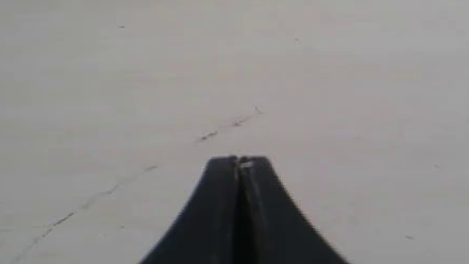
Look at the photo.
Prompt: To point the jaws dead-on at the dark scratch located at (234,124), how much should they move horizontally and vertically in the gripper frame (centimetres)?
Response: The alignment correction needed for the dark scratch located at (234,124) in the end effector's frame is 0.1 centimetres to the left and 11.5 centimetres down.

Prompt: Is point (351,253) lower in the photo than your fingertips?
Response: Yes.

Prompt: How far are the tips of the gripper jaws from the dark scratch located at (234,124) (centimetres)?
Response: The gap between the jaw tips and the dark scratch located at (234,124) is about 27.7 centimetres.

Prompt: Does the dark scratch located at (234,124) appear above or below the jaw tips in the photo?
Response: The dark scratch located at (234,124) appears above the jaw tips in the photo.

